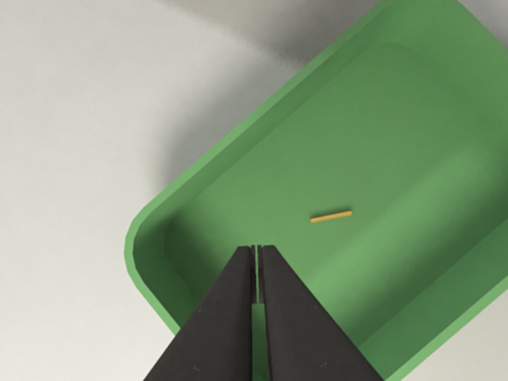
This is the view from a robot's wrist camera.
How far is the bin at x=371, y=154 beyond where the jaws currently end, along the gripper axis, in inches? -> 5.7 in in the pointing direction.
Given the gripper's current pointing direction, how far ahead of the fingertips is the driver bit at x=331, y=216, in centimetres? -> 13.2 cm or so.
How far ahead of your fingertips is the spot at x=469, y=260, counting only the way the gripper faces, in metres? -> 0.108 m ahead.
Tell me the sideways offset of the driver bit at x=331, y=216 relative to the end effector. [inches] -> About 2.3 in to the right, I think.
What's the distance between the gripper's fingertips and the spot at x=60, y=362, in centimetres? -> I'd put it at 23.8 cm.
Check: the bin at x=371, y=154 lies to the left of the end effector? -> No
